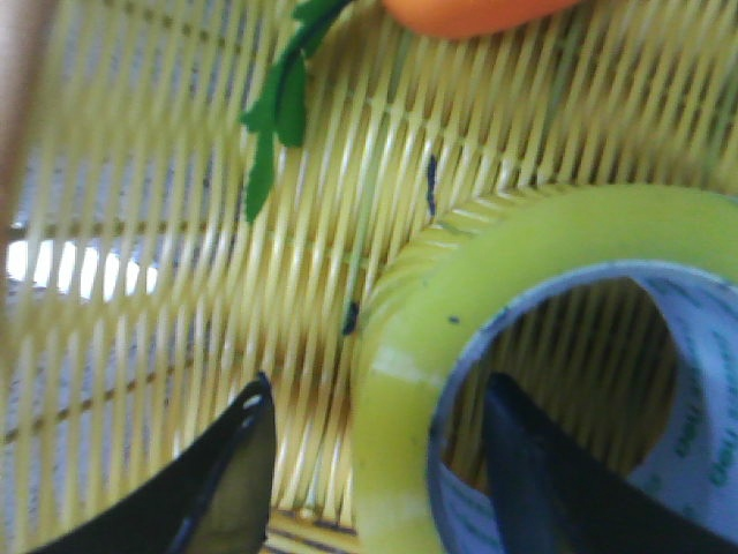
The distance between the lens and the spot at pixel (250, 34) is 140 mm.
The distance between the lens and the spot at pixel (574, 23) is 156 mm.
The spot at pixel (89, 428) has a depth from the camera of 127 mm.
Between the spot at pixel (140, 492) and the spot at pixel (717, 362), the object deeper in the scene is the spot at pixel (717, 362).
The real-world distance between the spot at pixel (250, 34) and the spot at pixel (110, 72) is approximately 39 mm.
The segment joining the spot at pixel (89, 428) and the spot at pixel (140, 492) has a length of 60 mm.
